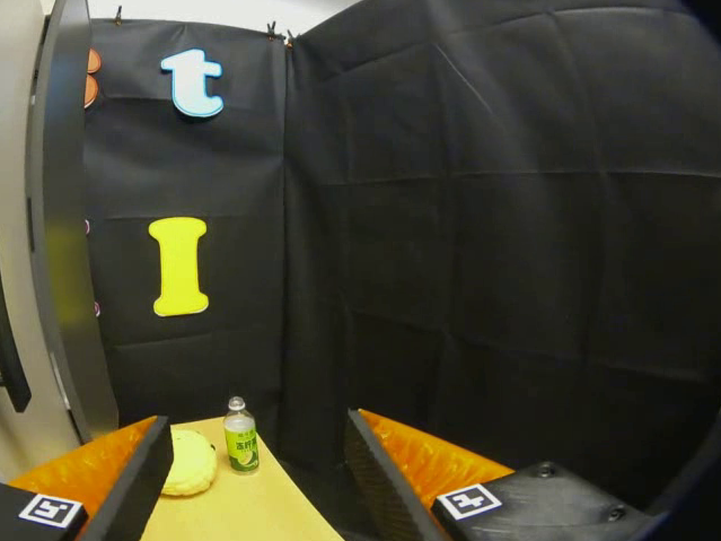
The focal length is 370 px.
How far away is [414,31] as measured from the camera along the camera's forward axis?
0.739 m

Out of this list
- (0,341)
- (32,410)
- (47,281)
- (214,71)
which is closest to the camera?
(0,341)

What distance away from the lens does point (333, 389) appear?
3.889 feet

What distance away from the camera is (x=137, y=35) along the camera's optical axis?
30.89 inches

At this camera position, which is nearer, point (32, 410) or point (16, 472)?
point (16, 472)

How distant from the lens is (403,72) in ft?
2.648

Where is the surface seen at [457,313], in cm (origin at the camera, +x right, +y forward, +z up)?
(22.5, 80.2, -10.8)

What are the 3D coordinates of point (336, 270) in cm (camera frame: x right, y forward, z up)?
(-7.2, 112.0, 0.0)

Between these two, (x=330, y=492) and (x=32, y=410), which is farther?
(x=330, y=492)

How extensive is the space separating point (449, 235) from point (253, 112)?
2.767 ft

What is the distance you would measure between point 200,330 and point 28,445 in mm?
931

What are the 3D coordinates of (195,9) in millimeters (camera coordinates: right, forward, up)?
(-510, 914, 1114)

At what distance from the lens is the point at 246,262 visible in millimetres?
1171

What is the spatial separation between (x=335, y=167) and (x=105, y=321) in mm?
880

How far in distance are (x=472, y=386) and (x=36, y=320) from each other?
83.2 centimetres

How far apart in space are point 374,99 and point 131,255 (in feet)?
2.855

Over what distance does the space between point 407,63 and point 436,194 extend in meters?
0.392

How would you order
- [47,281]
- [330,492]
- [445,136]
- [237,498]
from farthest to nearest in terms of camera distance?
[330,492]
[445,136]
[237,498]
[47,281]

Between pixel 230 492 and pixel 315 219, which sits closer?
pixel 230 492

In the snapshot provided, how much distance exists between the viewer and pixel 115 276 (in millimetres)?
869

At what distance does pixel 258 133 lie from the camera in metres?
1.150

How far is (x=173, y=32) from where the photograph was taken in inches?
34.29

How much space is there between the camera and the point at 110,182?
0.825 meters
